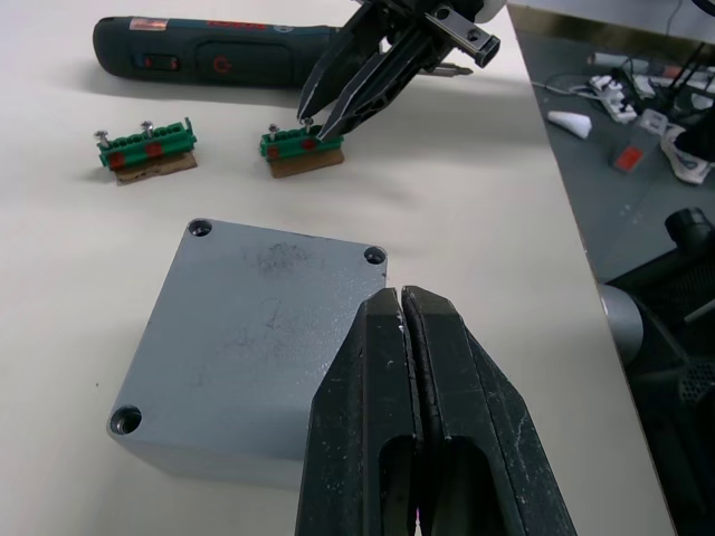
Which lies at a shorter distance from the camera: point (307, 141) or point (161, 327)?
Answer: point (161, 327)
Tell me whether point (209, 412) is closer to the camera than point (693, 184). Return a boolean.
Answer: true
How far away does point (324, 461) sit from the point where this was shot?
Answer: 2.2 inches
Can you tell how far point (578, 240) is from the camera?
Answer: 9.9 inches
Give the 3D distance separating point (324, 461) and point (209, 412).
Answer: 2.8 inches
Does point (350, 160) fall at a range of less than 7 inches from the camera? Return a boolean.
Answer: false
